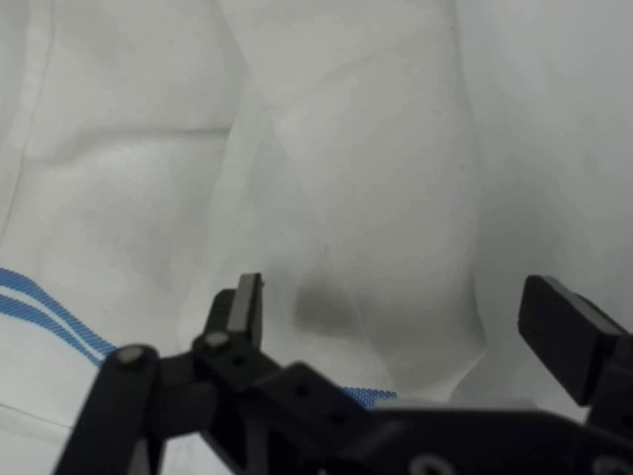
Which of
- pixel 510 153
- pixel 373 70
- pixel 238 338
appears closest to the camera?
pixel 238 338

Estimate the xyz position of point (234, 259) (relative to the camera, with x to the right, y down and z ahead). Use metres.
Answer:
(-0.036, 0.010, 0.212)

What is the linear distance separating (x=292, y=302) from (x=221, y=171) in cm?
6.6

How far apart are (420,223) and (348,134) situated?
0.041m

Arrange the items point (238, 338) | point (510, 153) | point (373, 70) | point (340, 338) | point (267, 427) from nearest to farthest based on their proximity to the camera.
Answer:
point (267, 427), point (238, 338), point (373, 70), point (340, 338), point (510, 153)

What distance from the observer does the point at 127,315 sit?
237 mm

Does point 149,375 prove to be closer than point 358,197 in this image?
Yes

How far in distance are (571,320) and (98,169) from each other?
0.199 m

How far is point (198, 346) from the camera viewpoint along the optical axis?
114mm

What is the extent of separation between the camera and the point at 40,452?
263 millimetres

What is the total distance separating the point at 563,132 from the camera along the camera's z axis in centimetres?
23.4

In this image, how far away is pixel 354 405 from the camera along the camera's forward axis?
8.9cm

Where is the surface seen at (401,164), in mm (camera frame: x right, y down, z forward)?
(30, -26, 173)

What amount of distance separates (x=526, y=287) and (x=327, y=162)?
7.9 cm

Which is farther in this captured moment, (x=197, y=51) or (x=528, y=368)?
(x=528, y=368)

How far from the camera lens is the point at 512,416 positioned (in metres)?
0.097

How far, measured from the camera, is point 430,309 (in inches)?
7.09

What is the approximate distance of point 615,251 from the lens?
24.2 centimetres

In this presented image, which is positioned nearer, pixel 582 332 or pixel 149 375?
pixel 149 375

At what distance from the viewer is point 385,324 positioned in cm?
18.5

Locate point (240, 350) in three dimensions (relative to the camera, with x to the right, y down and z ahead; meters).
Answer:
(-0.018, 0.026, 0.113)

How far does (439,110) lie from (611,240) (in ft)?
0.428
